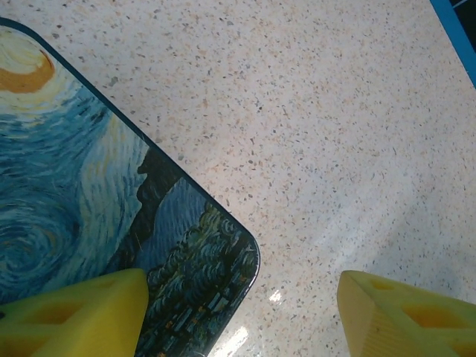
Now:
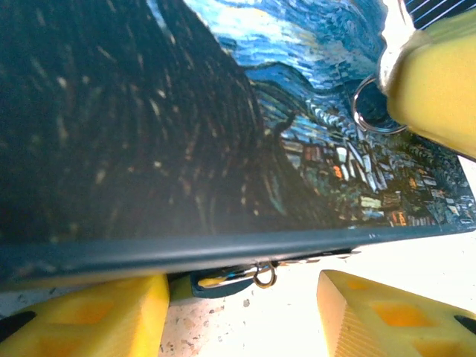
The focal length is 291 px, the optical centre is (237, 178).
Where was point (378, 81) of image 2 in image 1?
moved
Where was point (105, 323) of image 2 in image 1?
on the gripper
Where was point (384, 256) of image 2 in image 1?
out of view
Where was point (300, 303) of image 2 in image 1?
out of view
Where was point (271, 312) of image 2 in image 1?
out of view
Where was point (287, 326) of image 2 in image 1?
out of view
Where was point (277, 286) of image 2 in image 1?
out of view
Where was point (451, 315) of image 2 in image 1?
on the gripper
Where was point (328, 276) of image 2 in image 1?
on the gripper
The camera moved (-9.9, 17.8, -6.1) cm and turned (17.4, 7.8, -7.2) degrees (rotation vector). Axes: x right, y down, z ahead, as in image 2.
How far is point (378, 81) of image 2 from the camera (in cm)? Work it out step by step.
In image 1: it moved, so can't triangulate
Estimated depth ≈ 6.5 cm
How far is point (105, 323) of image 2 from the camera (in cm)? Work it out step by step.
In image 1: it moves with the camera, so can't triangulate
Estimated depth ≈ 6.0 cm
